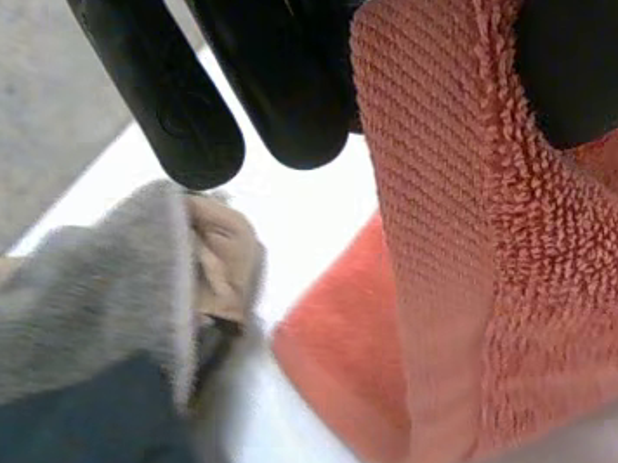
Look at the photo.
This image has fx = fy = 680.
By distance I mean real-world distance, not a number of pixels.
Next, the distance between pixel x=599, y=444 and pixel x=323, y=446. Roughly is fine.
distance from pixel x=599, y=444 to pixel x=323, y=446 is roughly 11 cm
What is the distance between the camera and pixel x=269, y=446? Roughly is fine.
Pixel x=269, y=446 sits 29 cm from the camera.
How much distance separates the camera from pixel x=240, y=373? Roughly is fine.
The camera is separated from pixel x=240, y=373 by 33 cm.
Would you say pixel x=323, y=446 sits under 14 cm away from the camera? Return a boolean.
false
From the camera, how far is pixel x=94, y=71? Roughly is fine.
From the viewpoint of this photo, pixel x=94, y=71 is 68 cm away.
